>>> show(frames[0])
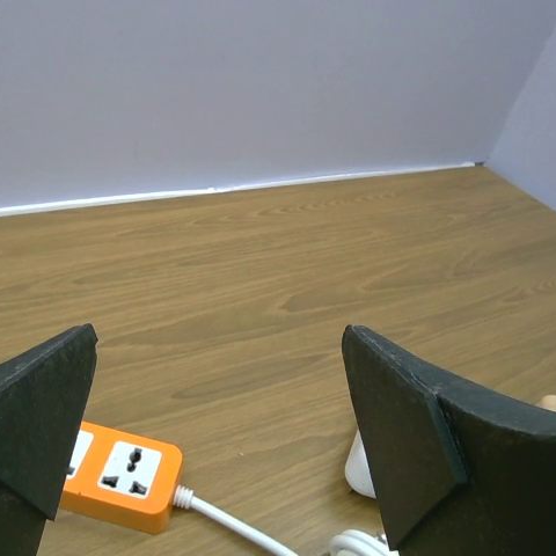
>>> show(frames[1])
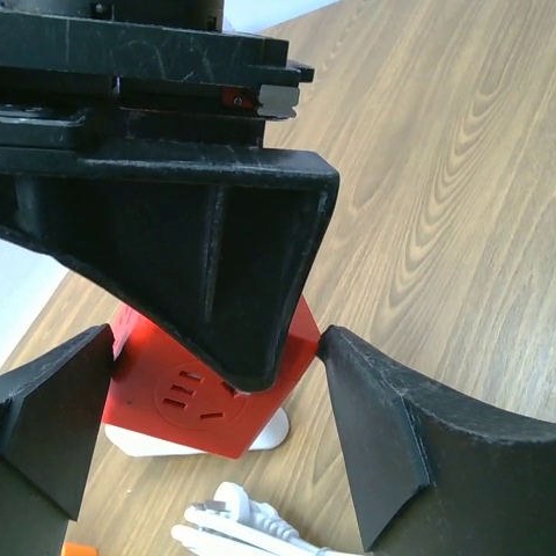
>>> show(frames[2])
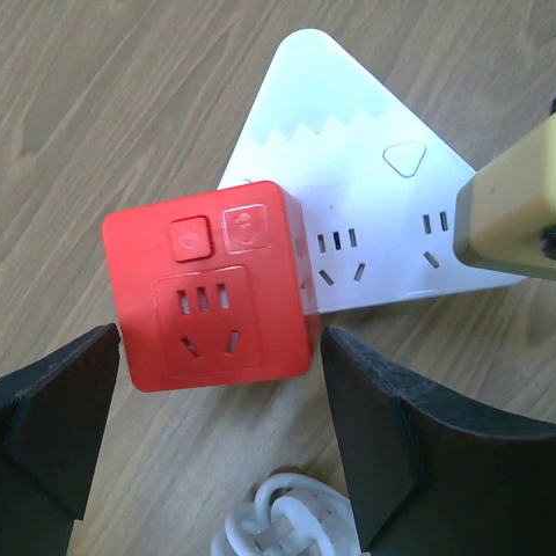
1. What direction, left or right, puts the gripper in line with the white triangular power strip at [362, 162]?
Right
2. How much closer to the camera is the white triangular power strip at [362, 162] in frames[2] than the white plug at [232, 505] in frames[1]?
7.5 cm
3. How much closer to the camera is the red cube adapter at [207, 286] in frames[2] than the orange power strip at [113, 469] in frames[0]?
15.9 cm
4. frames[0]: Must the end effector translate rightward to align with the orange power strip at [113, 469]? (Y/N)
N
